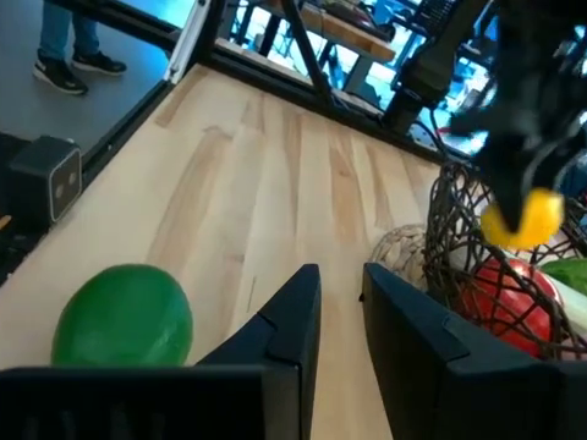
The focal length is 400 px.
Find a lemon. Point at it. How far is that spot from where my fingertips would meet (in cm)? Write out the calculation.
Where the fingertips would meet: at (352, 289), depth ≈ 10.9 cm
Lemon: at (543, 207), depth ≈ 32.7 cm
Forward = object depth − fingertip depth = 32.7 − 10.9 = 21.8 cm
Right of the fingertips ≈ 17.9 cm
Down from the fingertips ≈ -3.0 cm
Total distance = √(forward² + right² + down²) = √(21.8² + 17.9² + (-3.0)²) = 28.4 cm
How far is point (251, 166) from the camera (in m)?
0.467
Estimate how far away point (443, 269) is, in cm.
33.6
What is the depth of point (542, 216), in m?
0.329
